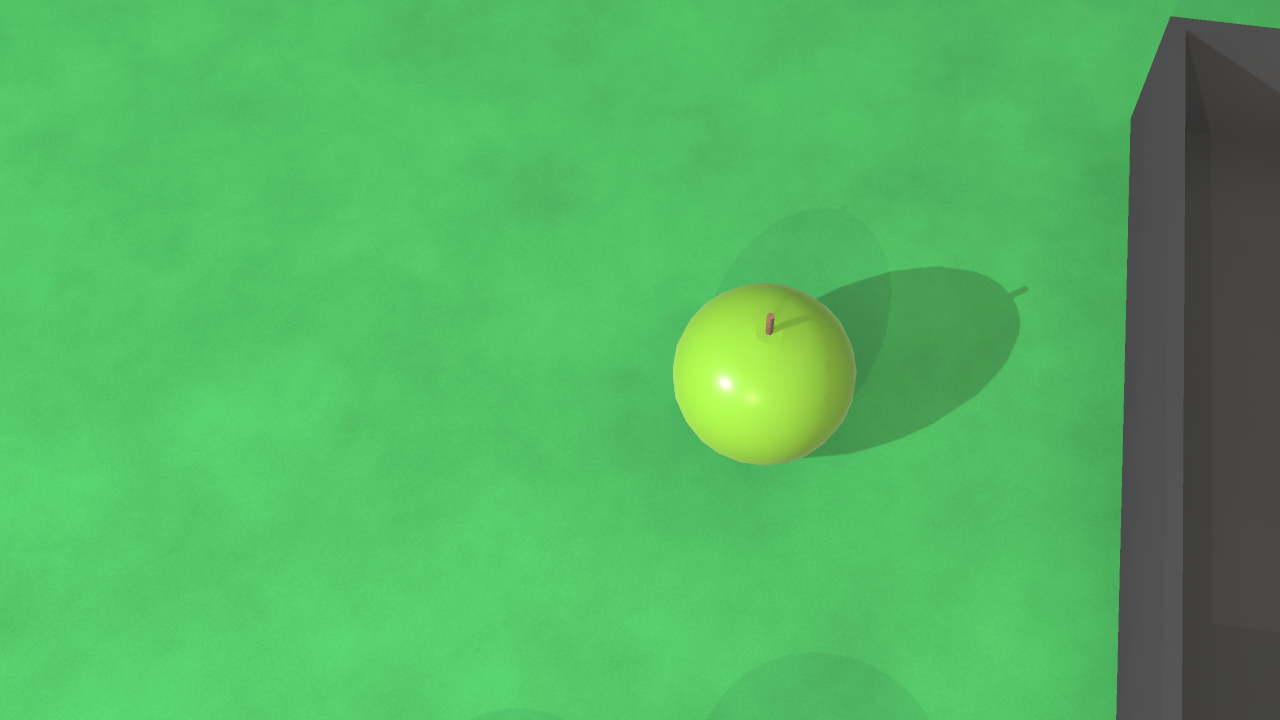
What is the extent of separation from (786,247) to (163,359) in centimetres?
23.2

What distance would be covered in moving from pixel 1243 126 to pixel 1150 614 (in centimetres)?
22.6

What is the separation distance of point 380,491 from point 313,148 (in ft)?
0.495

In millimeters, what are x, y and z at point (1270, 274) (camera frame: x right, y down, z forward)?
(233, -32, 656)

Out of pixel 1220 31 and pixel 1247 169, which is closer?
pixel 1220 31

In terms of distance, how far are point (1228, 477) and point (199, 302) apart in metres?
0.374

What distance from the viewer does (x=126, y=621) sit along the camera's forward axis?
0.596 metres

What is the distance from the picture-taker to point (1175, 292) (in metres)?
0.585

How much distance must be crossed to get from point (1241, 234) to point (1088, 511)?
13.2 centimetres

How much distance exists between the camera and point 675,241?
668mm

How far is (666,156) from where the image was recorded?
2.255 ft

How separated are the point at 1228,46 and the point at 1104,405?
0.453 ft

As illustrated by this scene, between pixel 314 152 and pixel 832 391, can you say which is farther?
pixel 314 152

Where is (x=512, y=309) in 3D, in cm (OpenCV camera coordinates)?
(-4.7, -1.9, 65.4)

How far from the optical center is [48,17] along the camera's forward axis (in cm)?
72.2

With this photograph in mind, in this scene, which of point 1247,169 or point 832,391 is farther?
point 1247,169

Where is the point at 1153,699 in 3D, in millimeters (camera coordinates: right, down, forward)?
(153, 101, 530)

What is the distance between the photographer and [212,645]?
592mm

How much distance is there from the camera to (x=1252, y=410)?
24.76 inches

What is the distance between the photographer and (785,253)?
66.5 cm

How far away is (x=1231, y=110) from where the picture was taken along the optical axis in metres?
0.673

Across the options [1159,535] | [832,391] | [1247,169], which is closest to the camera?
[1159,535]

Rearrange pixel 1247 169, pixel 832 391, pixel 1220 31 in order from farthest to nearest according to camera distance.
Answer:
pixel 1247 169 > pixel 1220 31 > pixel 832 391
